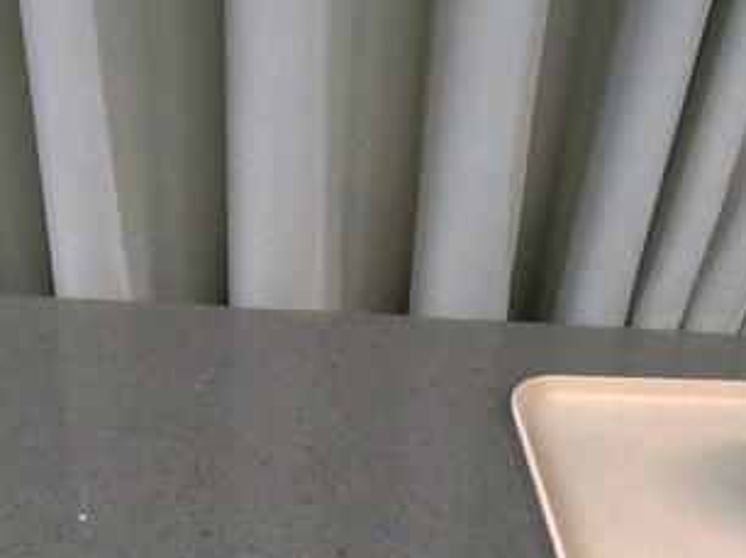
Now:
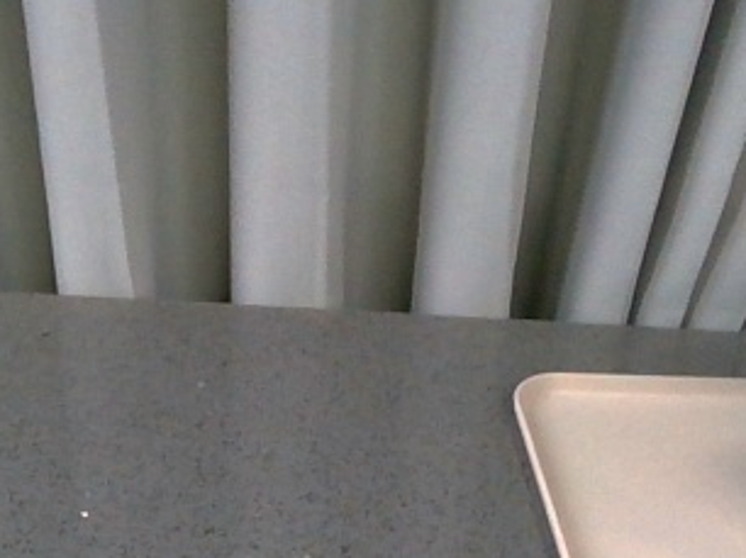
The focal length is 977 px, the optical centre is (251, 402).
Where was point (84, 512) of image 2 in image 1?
[81, 515]
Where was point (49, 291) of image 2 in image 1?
[47, 294]
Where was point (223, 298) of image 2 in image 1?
[221, 301]
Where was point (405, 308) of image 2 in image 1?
[403, 310]
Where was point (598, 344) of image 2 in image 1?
[595, 347]
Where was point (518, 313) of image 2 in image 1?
[515, 315]
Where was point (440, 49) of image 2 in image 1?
[437, 52]
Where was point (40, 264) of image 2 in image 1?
[38, 267]
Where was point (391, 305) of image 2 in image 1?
[389, 308]
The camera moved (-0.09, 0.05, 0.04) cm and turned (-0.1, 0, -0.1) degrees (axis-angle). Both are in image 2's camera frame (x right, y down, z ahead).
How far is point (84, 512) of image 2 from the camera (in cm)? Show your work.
Same point in image 1: (81, 515)
Lens distortion: small
Corrected for the turn = (81, 515) rotated by (0.1, 0, 0.1) degrees = (81, 513)
Disparity in x = 81 - 84 = -3 px, too small to triangulate
Estimated depth: about 49.3 cm
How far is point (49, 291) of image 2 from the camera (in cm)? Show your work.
Same point in image 1: (47, 294)
Lens distortion: small
Corrected for the turn = (47, 294) rotated by (0.1, 0, 0.1) degrees = (47, 292)
Disparity in x = 47 - 49 = -2 px, too small to triangulate
Estimated depth: about 74.9 cm
